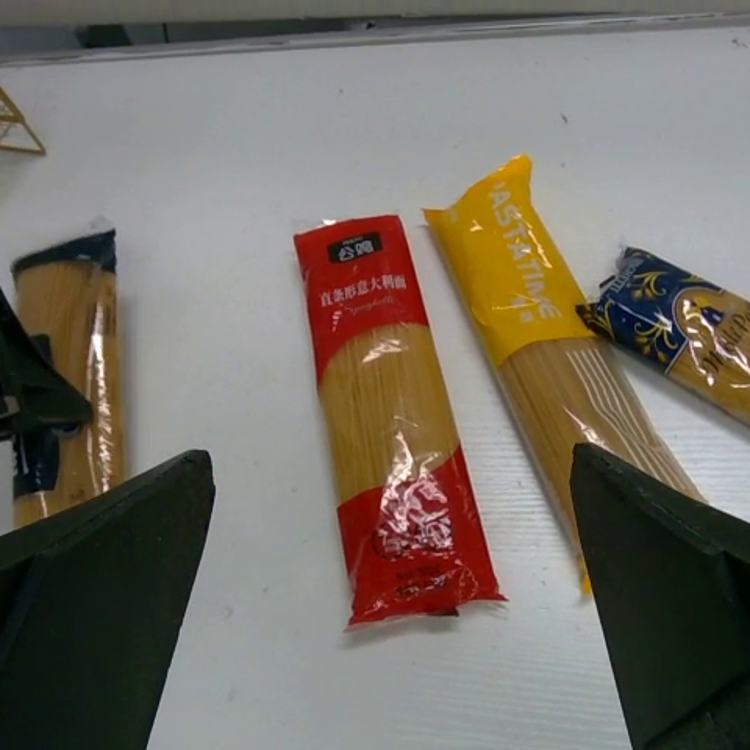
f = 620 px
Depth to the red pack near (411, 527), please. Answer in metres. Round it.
Approximately 0.35 meters.
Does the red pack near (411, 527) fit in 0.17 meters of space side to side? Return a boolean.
True
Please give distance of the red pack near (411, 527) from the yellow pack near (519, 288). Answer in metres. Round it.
Approximately 0.17 meters.
